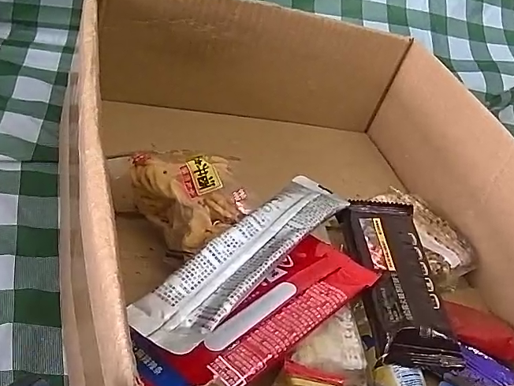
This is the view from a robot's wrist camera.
Which vertical edge of the frame is the closest one to the open cardboard box located at (492, 180), left or right?

right

Which has less clearance from the photo's bottom edge, the red packet located at (295, 318) or the silver wrapper?

the red packet

